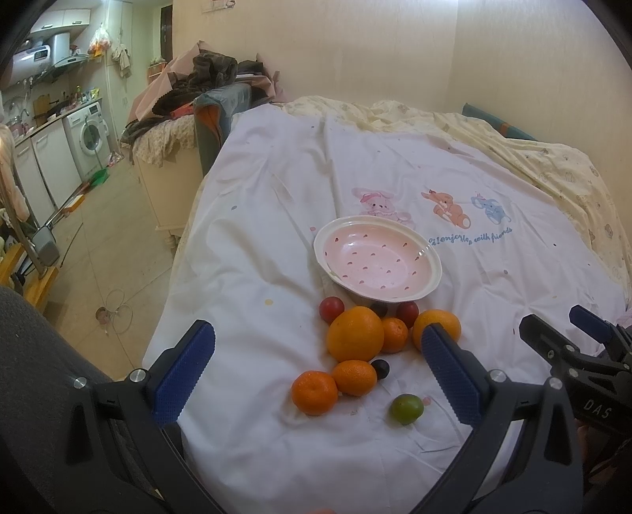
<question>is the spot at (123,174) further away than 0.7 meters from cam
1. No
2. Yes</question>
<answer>2. Yes</answer>
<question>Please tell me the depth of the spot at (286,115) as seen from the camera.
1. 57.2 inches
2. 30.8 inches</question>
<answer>2. 30.8 inches</answer>
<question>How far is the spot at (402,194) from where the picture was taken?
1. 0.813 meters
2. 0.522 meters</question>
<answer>2. 0.522 meters</answer>
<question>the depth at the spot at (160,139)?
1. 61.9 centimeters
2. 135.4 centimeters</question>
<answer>1. 61.9 centimeters</answer>
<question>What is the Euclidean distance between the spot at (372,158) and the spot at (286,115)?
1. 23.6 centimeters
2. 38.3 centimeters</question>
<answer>2. 38.3 centimeters</answer>
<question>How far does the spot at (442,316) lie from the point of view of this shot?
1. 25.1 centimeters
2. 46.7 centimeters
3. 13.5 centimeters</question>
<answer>1. 25.1 centimeters</answer>
